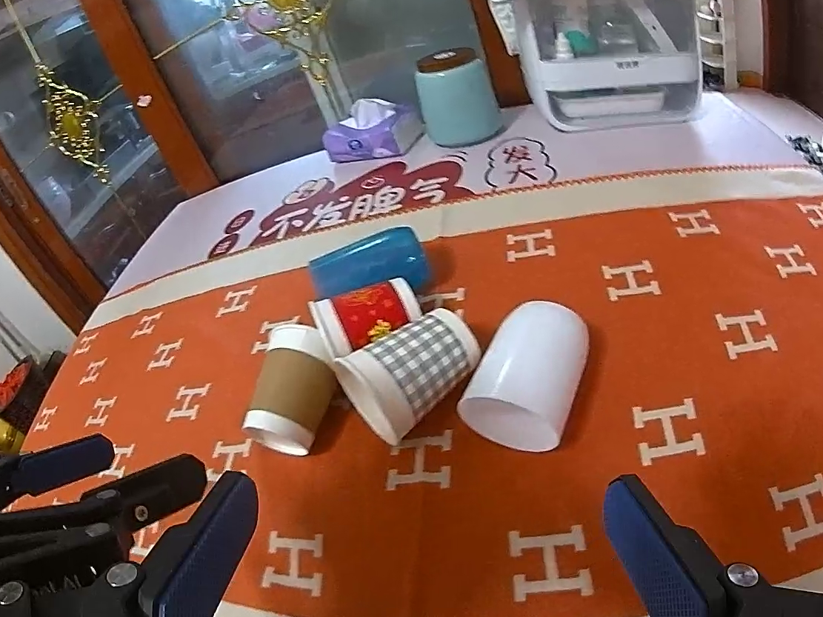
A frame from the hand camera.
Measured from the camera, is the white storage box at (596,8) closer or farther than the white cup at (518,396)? farther
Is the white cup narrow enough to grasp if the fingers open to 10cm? yes
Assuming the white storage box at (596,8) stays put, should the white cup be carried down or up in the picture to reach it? up
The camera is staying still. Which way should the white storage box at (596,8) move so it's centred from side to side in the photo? left
